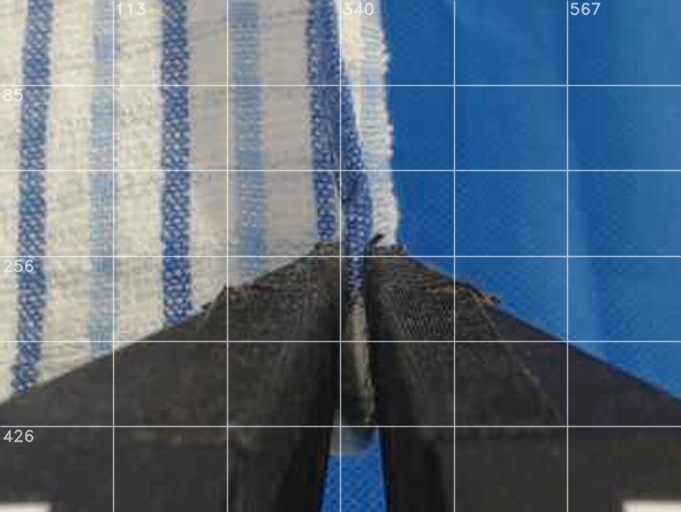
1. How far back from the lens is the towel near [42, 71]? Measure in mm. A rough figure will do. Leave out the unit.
193
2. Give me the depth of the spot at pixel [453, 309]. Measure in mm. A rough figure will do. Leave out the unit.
119
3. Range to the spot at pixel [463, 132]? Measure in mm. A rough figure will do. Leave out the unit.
201
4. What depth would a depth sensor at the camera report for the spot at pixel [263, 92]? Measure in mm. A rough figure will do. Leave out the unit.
187
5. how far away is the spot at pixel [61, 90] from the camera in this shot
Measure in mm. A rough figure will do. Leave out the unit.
192
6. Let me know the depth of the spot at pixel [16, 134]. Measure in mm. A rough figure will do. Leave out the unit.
191
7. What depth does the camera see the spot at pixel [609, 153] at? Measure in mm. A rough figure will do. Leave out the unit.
204
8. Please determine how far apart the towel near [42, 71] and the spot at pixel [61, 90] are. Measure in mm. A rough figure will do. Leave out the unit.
5
